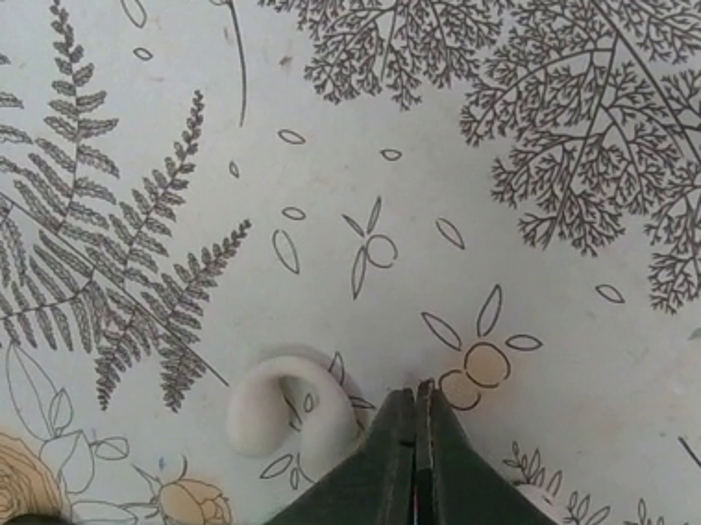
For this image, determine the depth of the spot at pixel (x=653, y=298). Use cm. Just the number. 13.2
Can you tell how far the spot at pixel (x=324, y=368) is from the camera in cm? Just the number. 15.7
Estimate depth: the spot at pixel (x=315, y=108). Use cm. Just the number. 14.9
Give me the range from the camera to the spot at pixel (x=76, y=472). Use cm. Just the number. 18.4
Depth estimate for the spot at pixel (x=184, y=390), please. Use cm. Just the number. 17.0
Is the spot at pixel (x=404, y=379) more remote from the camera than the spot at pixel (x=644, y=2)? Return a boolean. True
